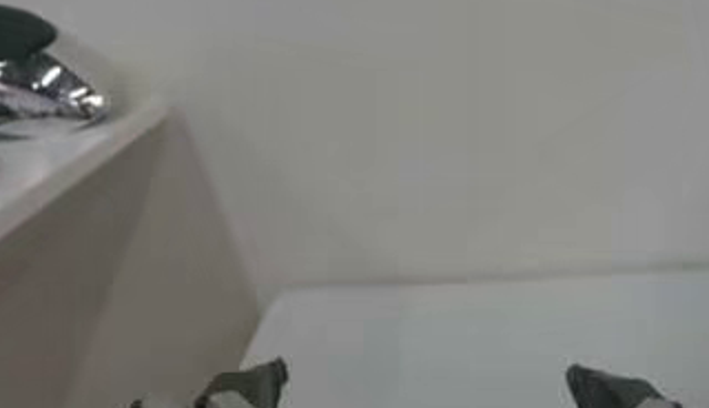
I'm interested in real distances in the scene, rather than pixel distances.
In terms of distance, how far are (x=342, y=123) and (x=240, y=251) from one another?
173 mm

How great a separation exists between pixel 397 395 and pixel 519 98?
0.275 m

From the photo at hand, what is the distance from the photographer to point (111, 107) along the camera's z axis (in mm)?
655

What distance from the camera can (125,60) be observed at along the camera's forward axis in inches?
26.84

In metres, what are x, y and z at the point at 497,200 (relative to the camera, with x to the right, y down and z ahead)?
(0.134, -0.003, 0.673)

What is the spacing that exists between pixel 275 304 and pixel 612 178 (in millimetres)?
338

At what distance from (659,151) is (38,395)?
0.715 metres

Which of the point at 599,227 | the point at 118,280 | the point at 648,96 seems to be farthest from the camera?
the point at 118,280

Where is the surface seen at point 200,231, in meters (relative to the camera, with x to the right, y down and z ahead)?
(-0.151, 0.027, 0.737)

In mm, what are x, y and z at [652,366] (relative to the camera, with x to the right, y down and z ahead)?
(227, 123, 538)

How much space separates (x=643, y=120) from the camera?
62.4 centimetres

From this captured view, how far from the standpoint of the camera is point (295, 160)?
69.1 cm

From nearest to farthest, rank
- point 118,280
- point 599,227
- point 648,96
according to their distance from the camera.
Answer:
point 648,96, point 599,227, point 118,280

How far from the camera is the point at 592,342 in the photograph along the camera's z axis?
57.8 cm

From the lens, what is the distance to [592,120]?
63.1cm

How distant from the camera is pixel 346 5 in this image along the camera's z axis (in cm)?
62.8

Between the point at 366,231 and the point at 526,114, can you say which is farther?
the point at 366,231

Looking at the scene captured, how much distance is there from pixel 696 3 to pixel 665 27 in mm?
30

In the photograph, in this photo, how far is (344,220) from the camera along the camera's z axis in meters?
0.705

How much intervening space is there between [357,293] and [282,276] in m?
0.084

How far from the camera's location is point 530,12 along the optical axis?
605 mm

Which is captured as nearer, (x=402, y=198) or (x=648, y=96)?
(x=648, y=96)
